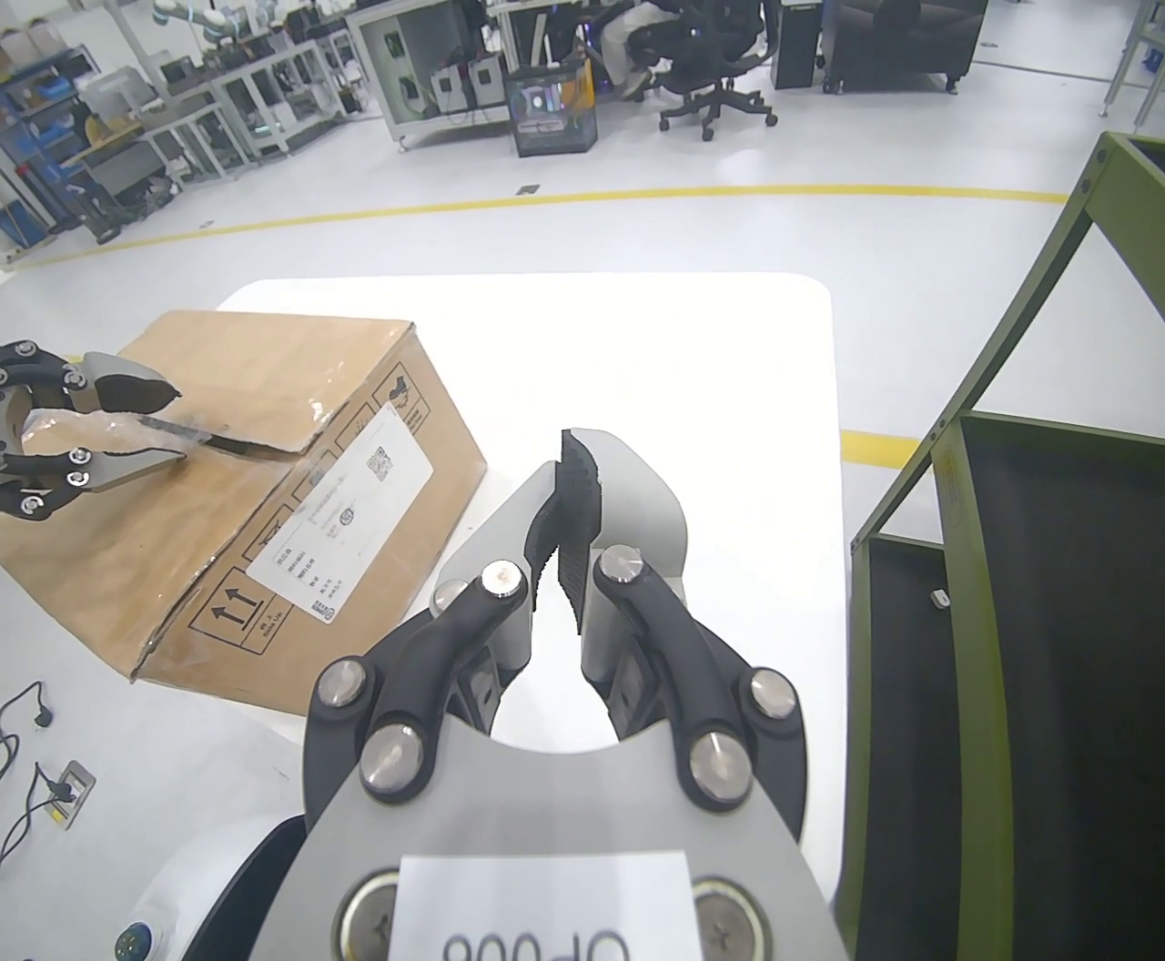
The actual length of the white label at 321,551 is close to 13 cm.
Along the camera's viewing axis, the brown cardboard box at 143,569 is 21 cm out.
